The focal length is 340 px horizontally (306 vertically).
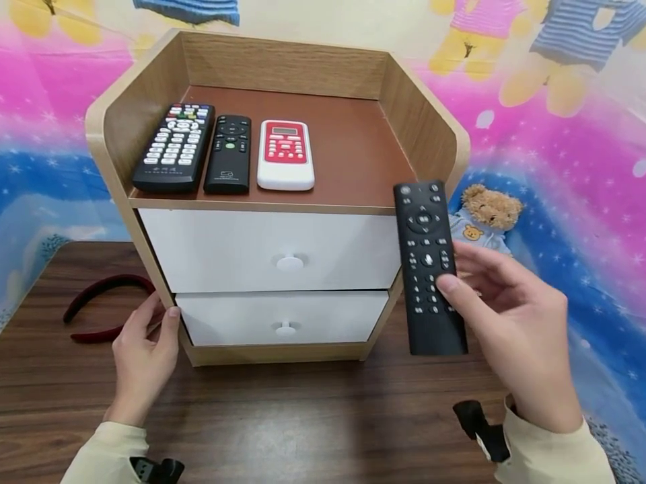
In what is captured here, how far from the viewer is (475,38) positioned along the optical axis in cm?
57.0

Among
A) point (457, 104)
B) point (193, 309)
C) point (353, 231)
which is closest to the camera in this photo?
point (353, 231)

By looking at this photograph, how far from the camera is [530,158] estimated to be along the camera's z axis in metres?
0.724

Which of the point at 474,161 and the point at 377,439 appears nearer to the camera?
the point at 377,439

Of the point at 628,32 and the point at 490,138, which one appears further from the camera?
the point at 490,138

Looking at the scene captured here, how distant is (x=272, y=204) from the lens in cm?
31.4

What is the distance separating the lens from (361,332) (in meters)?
0.526

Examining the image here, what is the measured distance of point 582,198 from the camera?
59.7cm

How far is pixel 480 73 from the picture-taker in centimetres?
60.9

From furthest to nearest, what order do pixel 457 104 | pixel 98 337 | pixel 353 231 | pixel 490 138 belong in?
pixel 490 138
pixel 457 104
pixel 98 337
pixel 353 231

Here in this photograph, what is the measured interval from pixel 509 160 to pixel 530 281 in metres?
0.621

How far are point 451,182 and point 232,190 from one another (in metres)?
0.199

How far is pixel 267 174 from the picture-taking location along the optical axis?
0.321 m

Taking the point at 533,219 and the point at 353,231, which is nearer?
the point at 353,231

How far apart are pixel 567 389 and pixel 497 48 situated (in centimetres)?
61.4

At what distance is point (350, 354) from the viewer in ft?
1.932

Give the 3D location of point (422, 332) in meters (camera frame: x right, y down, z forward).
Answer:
(0.080, 0.080, 0.269)

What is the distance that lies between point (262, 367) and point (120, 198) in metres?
0.421

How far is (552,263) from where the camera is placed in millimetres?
647

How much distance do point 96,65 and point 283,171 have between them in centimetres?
43.2

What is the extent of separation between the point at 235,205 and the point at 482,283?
0.232 meters

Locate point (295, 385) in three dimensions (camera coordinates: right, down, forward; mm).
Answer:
(-47, 273, 573)

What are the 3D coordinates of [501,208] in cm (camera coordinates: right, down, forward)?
(39.7, -8.1, 74.4)
